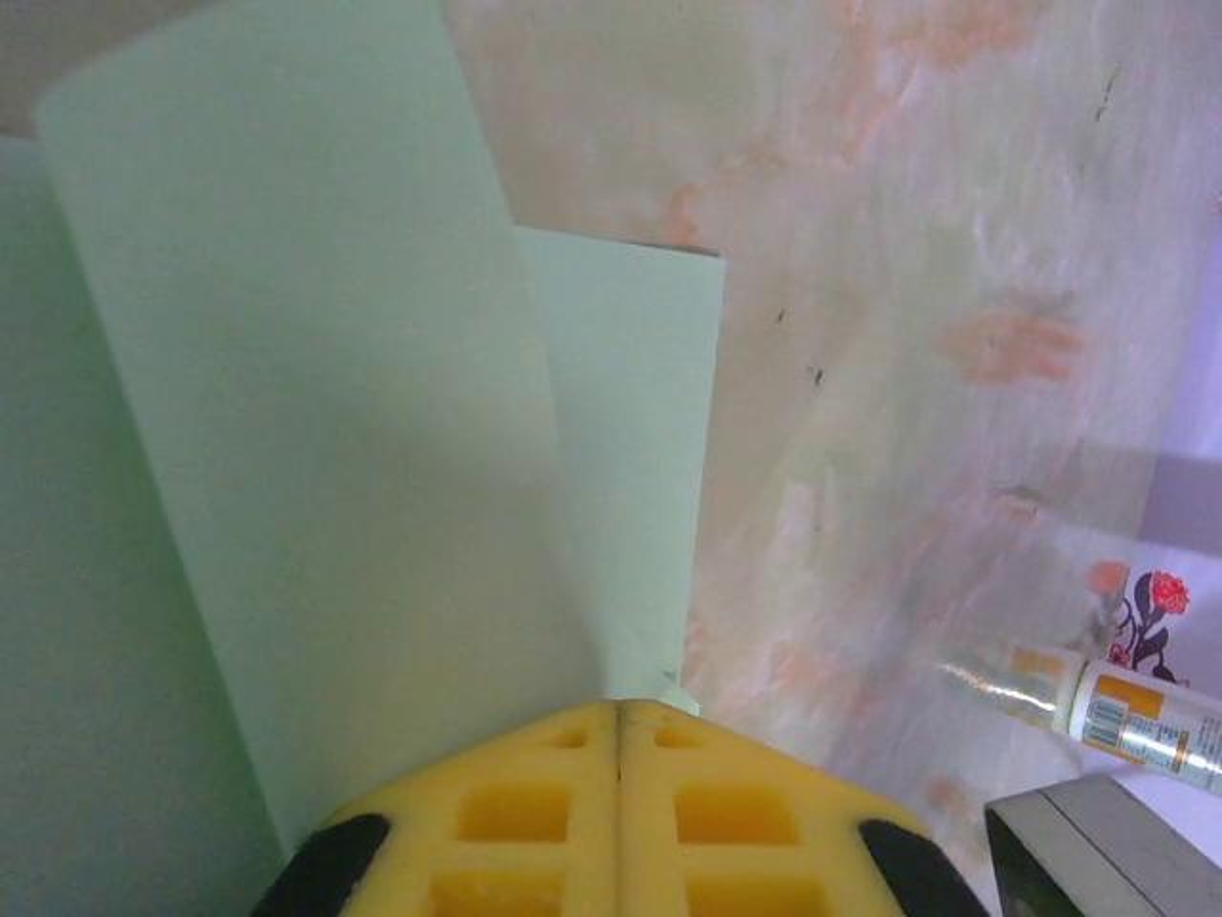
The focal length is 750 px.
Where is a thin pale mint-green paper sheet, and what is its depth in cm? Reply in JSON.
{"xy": [273, 172], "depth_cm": 5.4}
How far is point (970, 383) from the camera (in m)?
0.181
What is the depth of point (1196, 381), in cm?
54.2
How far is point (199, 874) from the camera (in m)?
0.060
